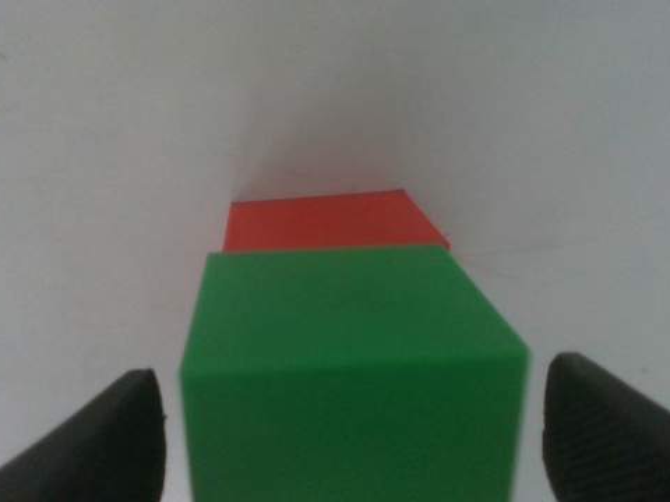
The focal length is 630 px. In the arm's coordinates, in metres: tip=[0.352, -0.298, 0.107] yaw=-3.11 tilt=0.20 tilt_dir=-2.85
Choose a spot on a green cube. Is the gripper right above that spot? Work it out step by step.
Green cube: pixel (352, 370)
Spot straight below the gripper: (312, 294)
Gap right in the image ≈ -0.007 m (measured in the arm's xy plane; from this camera angle, the point appears right of the landing spot)
Gap up in the image ≈ 0.027 m (measured in the arm's xy plane; from this camera angle, the point appears below the landing spot)
Image right, in the arm's axes = (cos(yaw), sin(yaw)) = (cos(-3.11), sin(-3.11)) = (-1.000, -0.032)
Image up, in the arm's axes = (-sin(yaw), cos(yaw)) = (0.032, -1.000)
Move = gap right · image right + gap up · image up = -0.007 · (-1.000, -0.032) + 0.027 · (0.032, -1.000) = (0.008, -0.027) m
Goal = tip + move = (0.352, -0.298) + (0.008, -0.027) = (0.360, -0.325) m
Distance to move = √(0.008² + (-0.027)²) = 0.028 m
Lined up (within 0.02 m)? 0.028 ≥ 0.02, so no
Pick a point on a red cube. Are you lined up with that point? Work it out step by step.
Red cube: pixel (330, 221)
Spot straight below the gripper: (312, 294)
Gap right in the image ≈ 0.003 m
Gap up in the image ≈ 0.027 m
Image right, in the arm's axes = (cos(yaw), sin(yaw)) = (cos(-3.11), sin(-3.11)) = (-1.000, -0.032)
Image up, in the arm's axes = (-sin(yaw), cos(yaw)) = (0.032, -1.000)
Move = gap right · image right + gap up · image up = 0.003 · (-1.000, -0.032) + 0.027 · (0.032, -1.000) = (-0.002, -0.027) m
Goal = tip + move = (0.352, -0.298) + (-0.002, -0.027) = (0.350, -0.325) m
Distance to move = √((-0.002)² + (-0.027)²) = 0.027 m
Lined up (within 0.02 m)? 0.027 ≥ 0.02, so no
